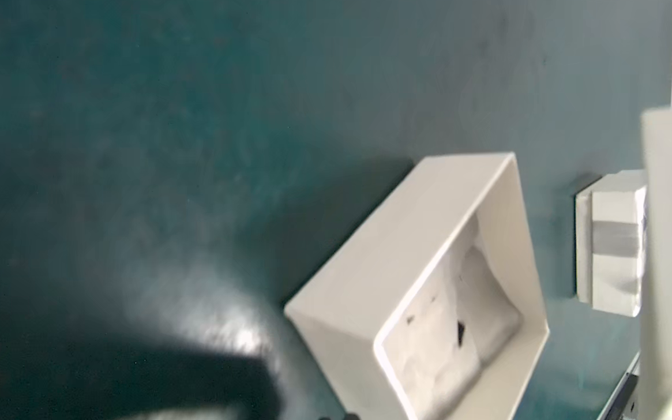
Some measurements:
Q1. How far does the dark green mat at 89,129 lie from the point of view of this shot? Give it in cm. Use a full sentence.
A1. By my estimate, the dark green mat at 89,129 is 7.0 centimeters from the camera.

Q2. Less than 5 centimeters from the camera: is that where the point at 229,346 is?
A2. no

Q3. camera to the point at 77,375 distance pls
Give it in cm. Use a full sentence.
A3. The camera is separated from the point at 77,375 by 7.0 centimeters.

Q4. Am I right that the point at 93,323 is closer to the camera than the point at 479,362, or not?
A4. yes

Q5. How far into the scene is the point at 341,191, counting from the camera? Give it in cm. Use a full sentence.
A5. The z-distance from the camera to the point at 341,191 is 11.2 centimeters.

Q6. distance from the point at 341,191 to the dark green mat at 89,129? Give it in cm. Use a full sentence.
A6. distance from the point at 341,191 to the dark green mat at 89,129 is roughly 6.3 centimeters

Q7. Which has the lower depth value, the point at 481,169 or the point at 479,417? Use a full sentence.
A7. Of the point at 481,169 and the point at 479,417, the shallower in depth is the point at 481,169.

